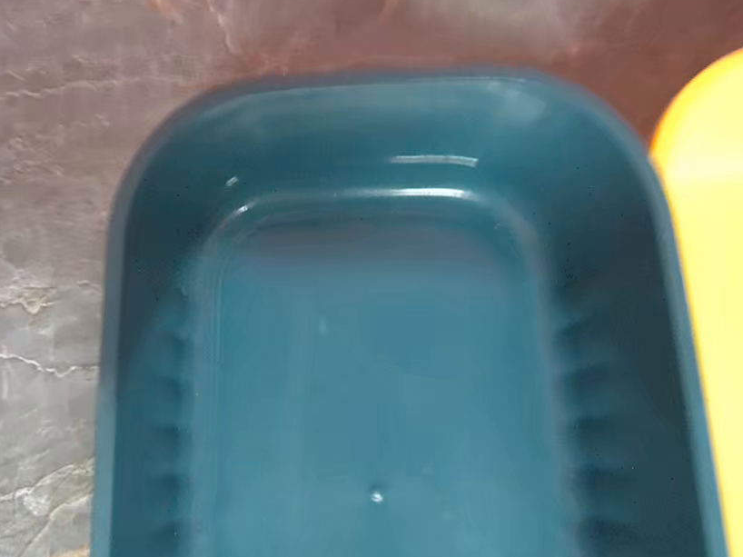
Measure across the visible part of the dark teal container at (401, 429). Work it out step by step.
Physical size: about 16.2 cm
Opposite edges: (98, 448), (708, 448)
Size in pixels = 708 - 98 = 610 px
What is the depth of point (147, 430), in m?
0.195
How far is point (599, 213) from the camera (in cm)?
19.5
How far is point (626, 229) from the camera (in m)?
0.184
